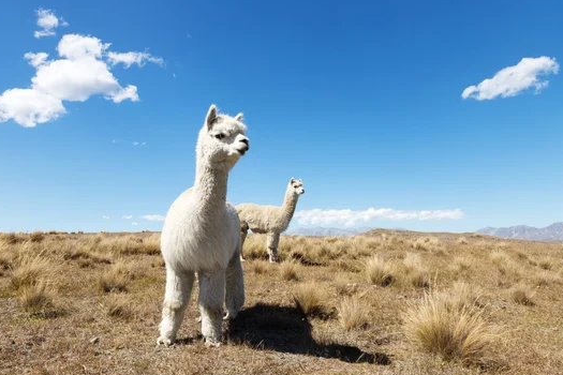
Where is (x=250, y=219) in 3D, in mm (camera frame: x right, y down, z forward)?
(-1051, 1075, 11947)

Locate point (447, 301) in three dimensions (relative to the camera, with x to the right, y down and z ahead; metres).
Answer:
(2.69, 1.86, 5.82)

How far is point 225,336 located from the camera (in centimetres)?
482

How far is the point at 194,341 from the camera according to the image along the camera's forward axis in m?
4.56

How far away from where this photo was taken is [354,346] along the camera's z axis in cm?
483

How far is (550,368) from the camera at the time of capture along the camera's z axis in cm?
407

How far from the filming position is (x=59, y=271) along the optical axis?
8.46 metres

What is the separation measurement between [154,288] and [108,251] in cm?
528

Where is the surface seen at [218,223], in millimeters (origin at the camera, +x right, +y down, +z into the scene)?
(-777, 445, 4351)

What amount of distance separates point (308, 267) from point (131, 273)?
16.6ft

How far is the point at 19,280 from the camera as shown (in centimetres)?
651

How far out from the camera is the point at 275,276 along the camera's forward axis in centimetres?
910

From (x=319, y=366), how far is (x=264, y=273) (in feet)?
18.3

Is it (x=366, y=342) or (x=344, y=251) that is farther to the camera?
(x=344, y=251)

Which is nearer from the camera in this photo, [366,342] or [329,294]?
[366,342]

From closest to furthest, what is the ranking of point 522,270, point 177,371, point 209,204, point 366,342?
point 177,371, point 209,204, point 366,342, point 522,270

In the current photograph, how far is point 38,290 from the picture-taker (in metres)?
5.49

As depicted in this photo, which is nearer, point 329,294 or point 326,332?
point 326,332

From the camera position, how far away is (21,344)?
13.6 feet

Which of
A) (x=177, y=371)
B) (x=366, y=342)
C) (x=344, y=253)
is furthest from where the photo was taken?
(x=344, y=253)

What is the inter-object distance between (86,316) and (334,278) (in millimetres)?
5950

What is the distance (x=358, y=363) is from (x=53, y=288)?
5345 mm

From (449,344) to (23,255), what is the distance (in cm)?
1027
